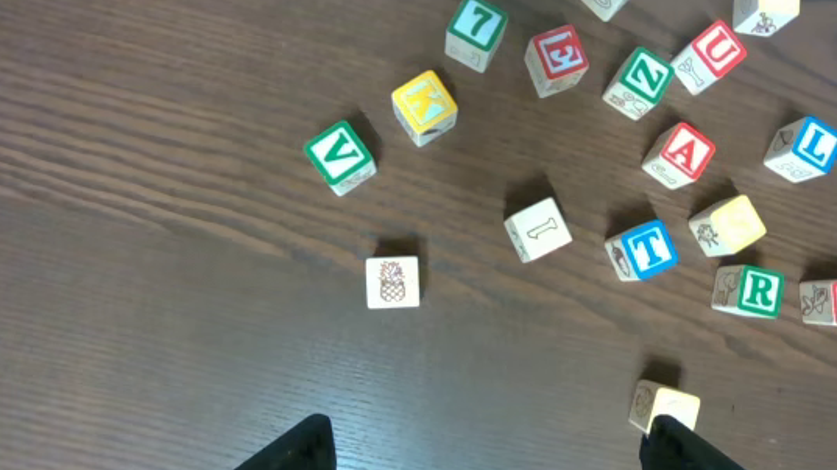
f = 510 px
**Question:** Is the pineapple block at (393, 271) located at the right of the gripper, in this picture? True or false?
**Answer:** false

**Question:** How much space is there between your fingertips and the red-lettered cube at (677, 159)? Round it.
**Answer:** The fingertips are 11 inches from the red-lettered cube at (677, 159).

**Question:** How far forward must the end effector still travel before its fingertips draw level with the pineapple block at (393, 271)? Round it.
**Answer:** 8 inches forward.

